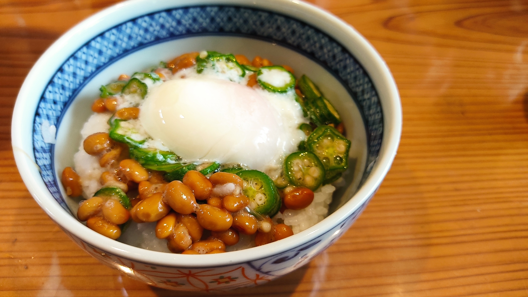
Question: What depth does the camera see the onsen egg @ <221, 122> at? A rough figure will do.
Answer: 14 centimeters

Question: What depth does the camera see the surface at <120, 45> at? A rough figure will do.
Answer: 15 centimeters

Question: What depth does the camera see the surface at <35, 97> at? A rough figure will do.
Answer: 12 centimeters

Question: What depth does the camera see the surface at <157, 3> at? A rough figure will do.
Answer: 15 centimeters

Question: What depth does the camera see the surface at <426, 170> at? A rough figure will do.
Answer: 17 centimeters

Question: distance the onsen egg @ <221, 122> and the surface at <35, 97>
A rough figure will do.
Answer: 6 centimeters

